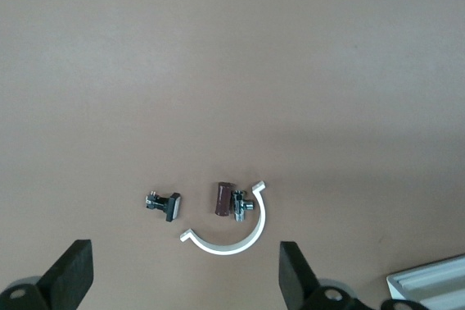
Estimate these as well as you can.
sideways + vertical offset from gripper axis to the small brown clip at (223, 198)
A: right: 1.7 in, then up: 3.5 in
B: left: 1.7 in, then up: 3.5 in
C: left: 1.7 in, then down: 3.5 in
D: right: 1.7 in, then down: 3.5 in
D
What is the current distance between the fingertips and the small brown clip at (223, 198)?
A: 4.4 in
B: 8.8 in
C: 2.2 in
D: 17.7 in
D
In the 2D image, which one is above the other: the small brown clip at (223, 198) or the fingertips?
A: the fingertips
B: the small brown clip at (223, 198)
B
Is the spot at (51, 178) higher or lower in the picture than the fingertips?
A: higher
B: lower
A
